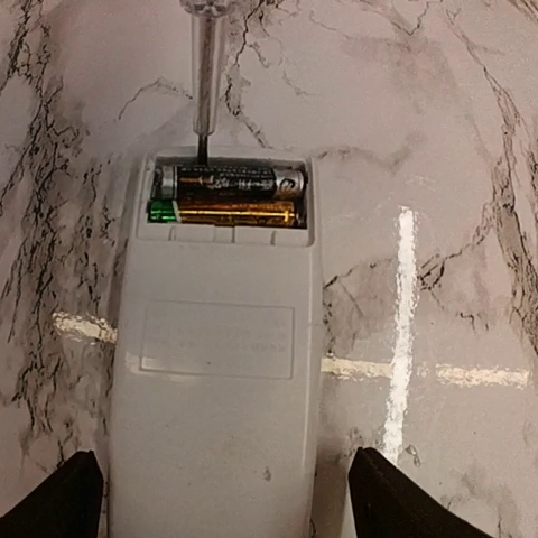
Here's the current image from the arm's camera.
Q: Would you say the golden-orange battery near (187, 212) sits to the left of the claw?
A: yes
Q: Would the dark battery near (185, 182) come within reach after the fingertips travel 4.4 centimeters straight toward it?
A: no
